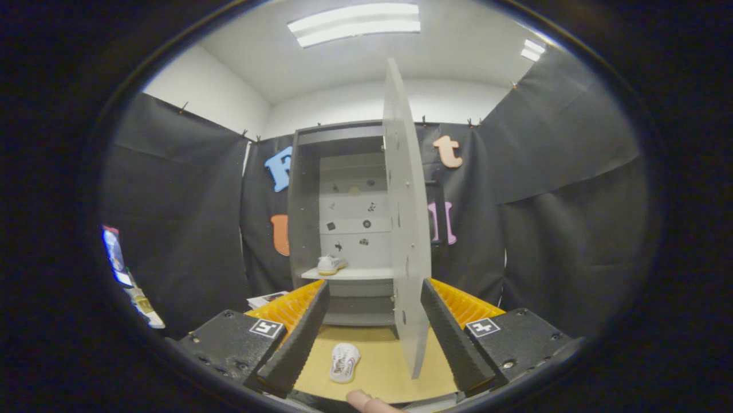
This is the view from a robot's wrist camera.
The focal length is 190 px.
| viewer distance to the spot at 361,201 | 88.7 cm. |
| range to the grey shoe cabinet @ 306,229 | 72.5 cm. |
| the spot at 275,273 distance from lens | 101.7 cm. |
